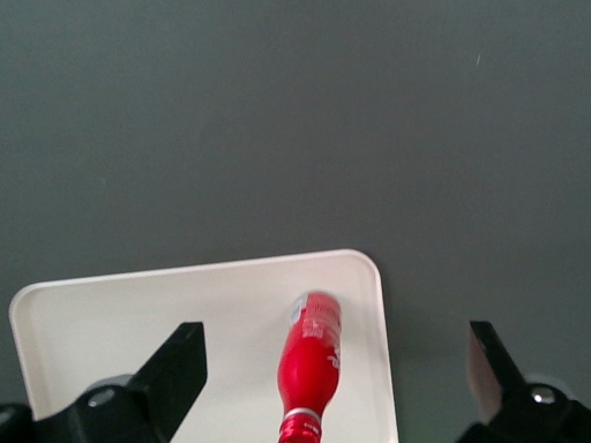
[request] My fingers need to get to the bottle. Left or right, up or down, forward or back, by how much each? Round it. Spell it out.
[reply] left three centimetres, down twelve centimetres, forward eighteen centimetres
